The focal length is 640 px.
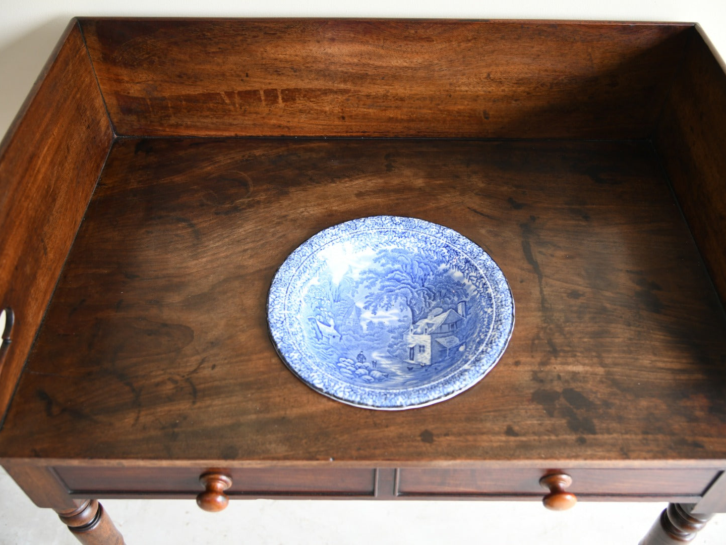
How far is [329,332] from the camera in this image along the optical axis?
962 millimetres

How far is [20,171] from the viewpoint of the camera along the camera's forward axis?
33.9 inches

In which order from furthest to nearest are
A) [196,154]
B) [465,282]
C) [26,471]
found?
1. [196,154]
2. [465,282]
3. [26,471]

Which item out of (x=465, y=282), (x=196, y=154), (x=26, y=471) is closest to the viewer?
(x=26, y=471)

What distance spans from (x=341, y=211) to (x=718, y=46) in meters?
0.71

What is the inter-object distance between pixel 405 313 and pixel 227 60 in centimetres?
52

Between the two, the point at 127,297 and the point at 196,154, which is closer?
the point at 127,297

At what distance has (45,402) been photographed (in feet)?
2.69

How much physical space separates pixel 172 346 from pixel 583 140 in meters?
0.80

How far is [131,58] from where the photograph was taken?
1.09 metres

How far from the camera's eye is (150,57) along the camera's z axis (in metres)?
1.09

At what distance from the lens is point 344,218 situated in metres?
1.03

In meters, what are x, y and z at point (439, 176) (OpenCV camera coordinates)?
(0.13, -0.17, 1.10)

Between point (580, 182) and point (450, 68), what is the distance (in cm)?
29

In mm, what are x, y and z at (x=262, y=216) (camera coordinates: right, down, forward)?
(-164, -91, 1046)

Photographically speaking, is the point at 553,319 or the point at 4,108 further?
the point at 4,108

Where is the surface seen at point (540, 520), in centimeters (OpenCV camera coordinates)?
(41, 57, 149)

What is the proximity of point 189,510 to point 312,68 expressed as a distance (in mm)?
1048

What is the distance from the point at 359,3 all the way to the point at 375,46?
0.08 m

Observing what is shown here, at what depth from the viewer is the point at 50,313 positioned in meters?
0.92

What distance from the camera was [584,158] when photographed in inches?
44.7

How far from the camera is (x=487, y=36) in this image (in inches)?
41.9

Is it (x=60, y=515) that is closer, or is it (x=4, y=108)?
(x=60, y=515)
